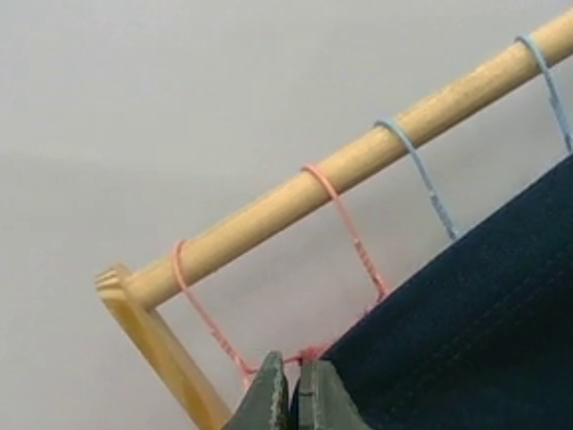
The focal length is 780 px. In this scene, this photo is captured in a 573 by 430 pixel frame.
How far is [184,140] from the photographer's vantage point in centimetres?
70.5

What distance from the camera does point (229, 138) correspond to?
711 mm

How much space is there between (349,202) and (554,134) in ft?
0.69

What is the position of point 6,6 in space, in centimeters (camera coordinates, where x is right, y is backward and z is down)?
(-22.7, -65.7, -16.8)

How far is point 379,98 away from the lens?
2.384 feet

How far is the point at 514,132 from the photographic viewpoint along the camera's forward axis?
0.74 metres

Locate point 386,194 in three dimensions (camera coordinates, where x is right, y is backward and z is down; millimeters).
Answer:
(94, -731, -19)

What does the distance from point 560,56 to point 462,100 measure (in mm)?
78

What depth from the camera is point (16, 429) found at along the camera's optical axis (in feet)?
2.38

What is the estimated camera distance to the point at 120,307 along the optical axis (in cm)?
56.5

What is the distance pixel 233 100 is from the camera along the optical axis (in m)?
0.70

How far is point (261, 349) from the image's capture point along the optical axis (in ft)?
2.40

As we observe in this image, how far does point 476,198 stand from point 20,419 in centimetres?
47.9

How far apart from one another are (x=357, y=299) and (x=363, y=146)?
20.2cm

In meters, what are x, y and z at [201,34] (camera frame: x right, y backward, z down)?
(-0.072, -0.688, -0.153)

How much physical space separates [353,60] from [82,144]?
0.822 feet

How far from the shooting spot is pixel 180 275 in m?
0.58
